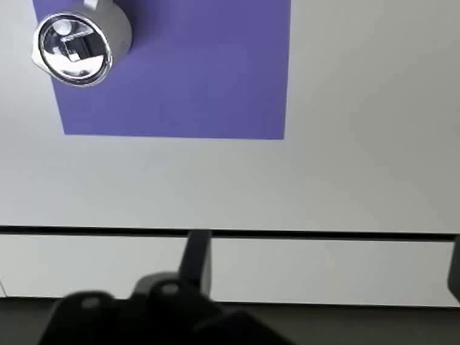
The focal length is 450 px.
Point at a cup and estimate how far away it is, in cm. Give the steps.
Pixel: (119, 32)
Edges: (43, 71), (124, 12)
Apparent size = √((124 - 43)² + (71 - 12)²) = 100 px
Physical size ≈ 12.0 cm
Depth = focal length × physical size / apparent size = 450 × 12.0 / 100 = 54.0 cm
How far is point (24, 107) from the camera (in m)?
0.650
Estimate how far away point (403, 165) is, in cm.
68.3
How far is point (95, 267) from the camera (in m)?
0.823
